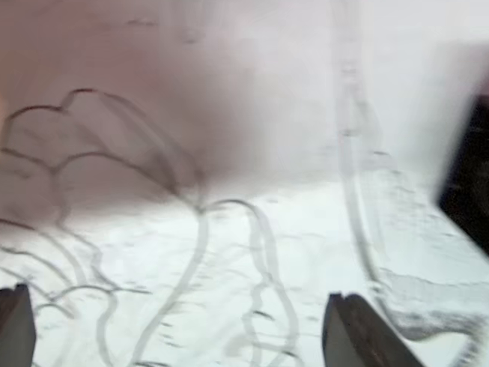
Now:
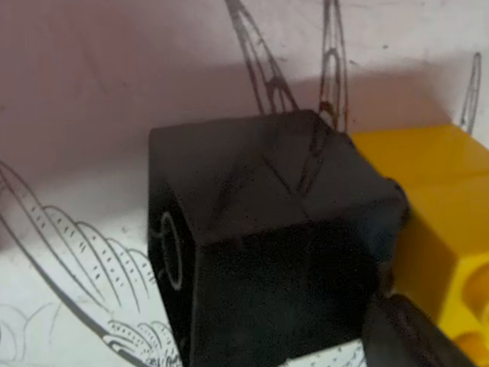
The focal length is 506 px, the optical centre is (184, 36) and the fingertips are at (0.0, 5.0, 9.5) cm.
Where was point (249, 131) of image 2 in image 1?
out of view
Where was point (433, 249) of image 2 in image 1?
out of view
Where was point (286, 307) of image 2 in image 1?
out of view
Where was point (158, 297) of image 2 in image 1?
[427, 250]
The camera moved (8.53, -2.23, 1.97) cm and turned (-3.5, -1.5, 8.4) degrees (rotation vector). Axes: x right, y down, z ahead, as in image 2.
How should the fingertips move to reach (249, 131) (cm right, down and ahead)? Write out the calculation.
Same point in image 1: out of view, so can't triangulate
Estimated depth ~ 10.5 cm
Right of the camera ~ 1.3 cm
Down from the camera ~ 1.8 cm
Offset = (right, down, depth) - fingertips = (1.3, 1.8, 10.5) - (0.0, 5.0, 9.5) = (1.3, -3.2, 1.0) cm
Between the fingers? no
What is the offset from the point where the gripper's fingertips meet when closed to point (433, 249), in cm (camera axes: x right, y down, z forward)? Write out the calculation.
Same point in image 1: out of view, so can't triangulate
Estimated depth ~ 9.2 cm
Right of the camera ~ 4.6 cm
Down from the camera ~ 3.7 cm
Offset = (right, down, depth) - fingertips = (4.6, 3.7, 9.2) - (0.0, 5.0, 9.5) = (4.6, -1.3, -0.3) cm
Between the fingers? maybe
